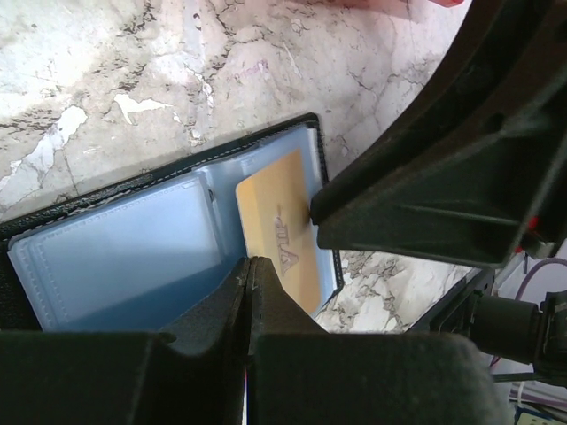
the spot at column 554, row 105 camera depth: 136 millimetres.
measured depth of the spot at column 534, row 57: 133 millimetres.
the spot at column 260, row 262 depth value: 136 millimetres.
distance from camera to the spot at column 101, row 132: 120 millimetres.
